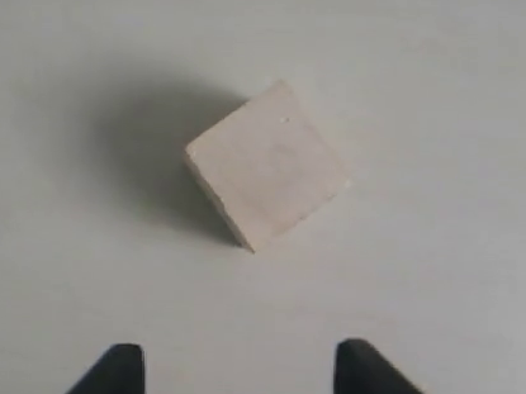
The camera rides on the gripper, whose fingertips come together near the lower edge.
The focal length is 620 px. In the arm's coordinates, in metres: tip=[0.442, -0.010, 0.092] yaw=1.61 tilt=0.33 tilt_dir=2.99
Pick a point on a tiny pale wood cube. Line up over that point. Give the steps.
Tiny pale wood cube: at (264, 164)
Going straight down, the gripper lands at: (210, 294)
Gap right in the image ≈ 0.015 m
Gap up in the image ≈ 0.047 m
Image right, in the arm's axes = (cos(yaw), sin(yaw)) = (cos(1.61), sin(1.61)) = (-0.039, 0.999)
Image up, in the arm's axes = (-sin(yaw), cos(yaw)) = (-0.999, -0.039)
Move = gap right × image right + gap up × image up = 0.015 × (-0.039, 0.999) + 0.047 × (-0.999, -0.039) = (-0.048, 0.013) m
New position = tip + move = (0.442, -0.010) + (-0.048, 0.013) = (0.394, 0.003) m
Distance to move = √((-0.048)² + 0.013²) = 0.050 m
Lined up before moving (within 0.02 m)? 0.050 ≥ 0.02, so no
